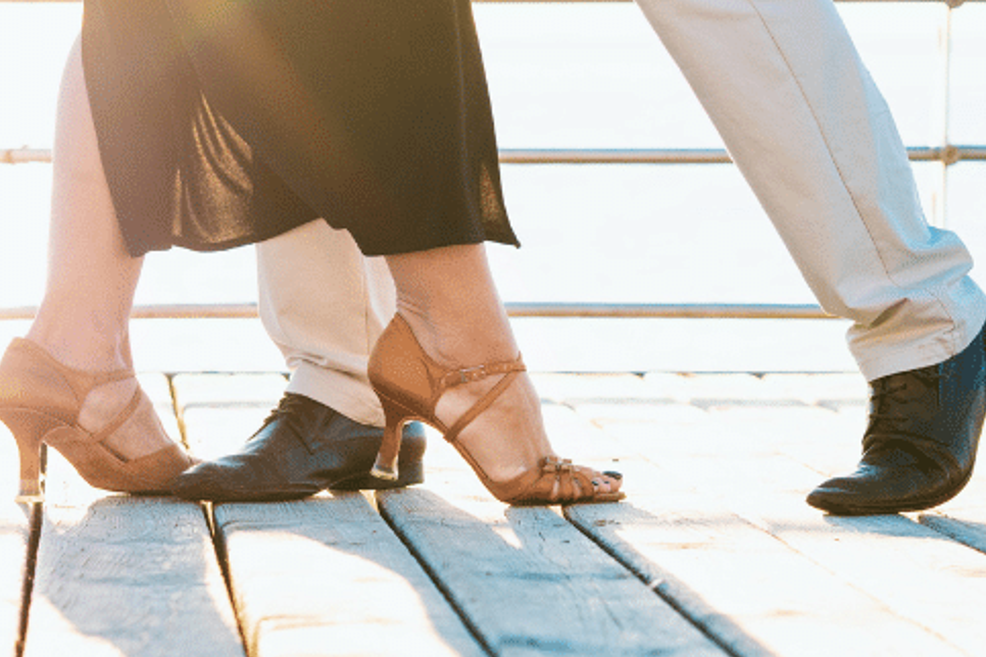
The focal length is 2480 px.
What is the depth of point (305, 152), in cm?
208.4
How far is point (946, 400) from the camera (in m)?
2.15
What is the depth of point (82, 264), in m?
2.20
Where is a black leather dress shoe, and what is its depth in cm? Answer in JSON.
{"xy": [301, 458], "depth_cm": 221.2}
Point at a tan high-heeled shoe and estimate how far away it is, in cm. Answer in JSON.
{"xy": [419, 402], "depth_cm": 212.1}
